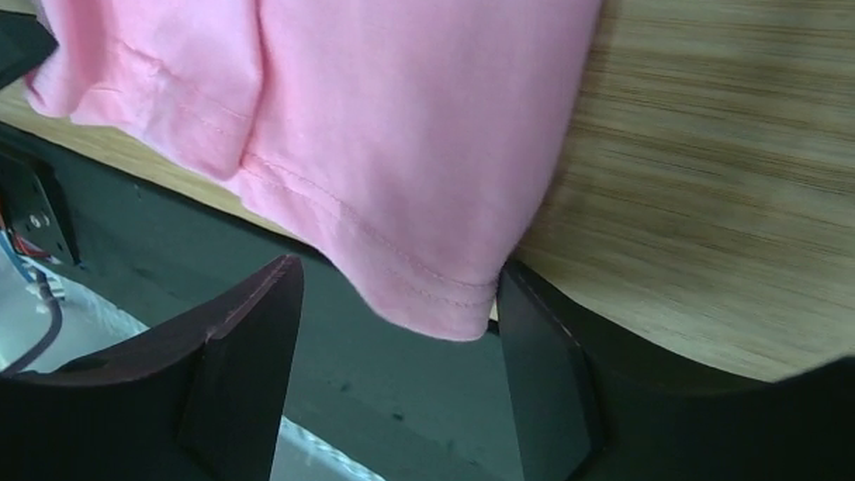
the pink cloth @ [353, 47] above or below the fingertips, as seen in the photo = Above.
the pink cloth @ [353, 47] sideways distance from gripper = Left 0.4 inches.
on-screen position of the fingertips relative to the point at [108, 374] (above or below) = Above.
